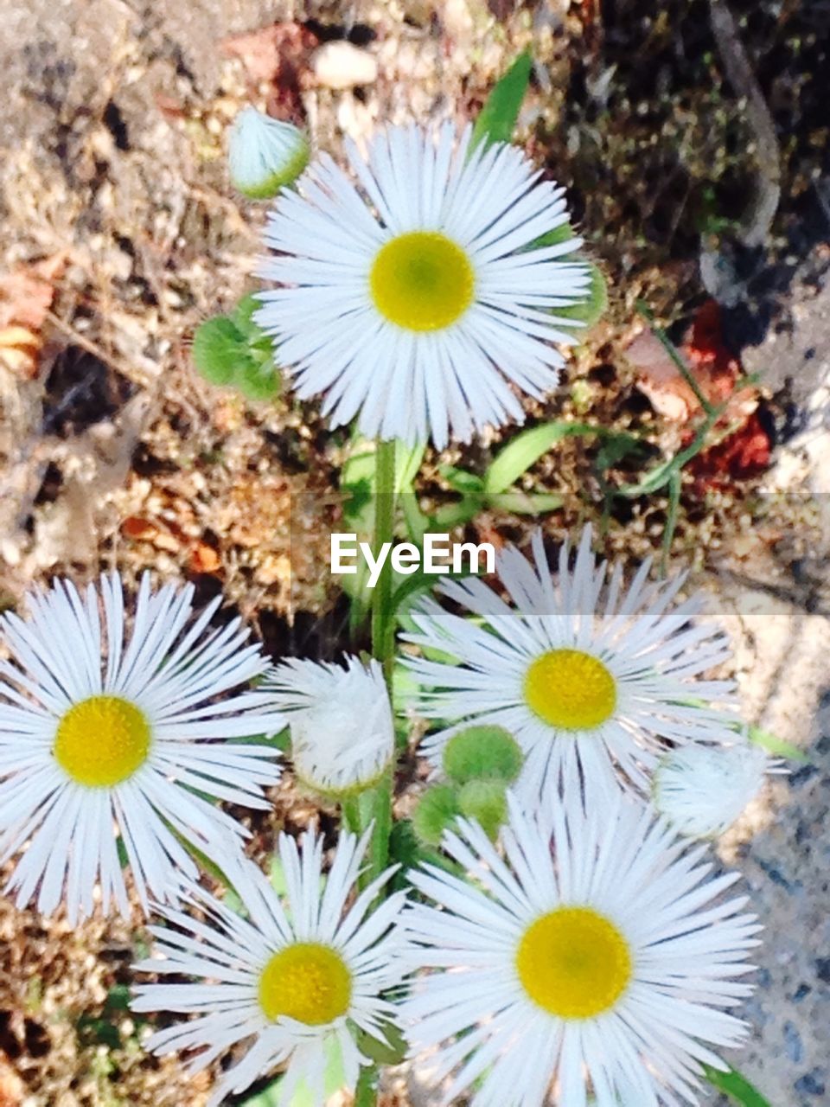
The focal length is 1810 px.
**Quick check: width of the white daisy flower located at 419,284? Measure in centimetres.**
2.0 centimetres.

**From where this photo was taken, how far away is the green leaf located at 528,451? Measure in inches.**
5.5 inches.

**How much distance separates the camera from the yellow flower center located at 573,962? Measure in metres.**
0.109 metres.

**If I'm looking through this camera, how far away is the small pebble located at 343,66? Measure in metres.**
0.155 metres.

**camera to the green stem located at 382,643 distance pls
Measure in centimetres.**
12.5 centimetres.

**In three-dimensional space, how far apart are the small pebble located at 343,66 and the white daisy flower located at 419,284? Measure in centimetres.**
4.5 centimetres.

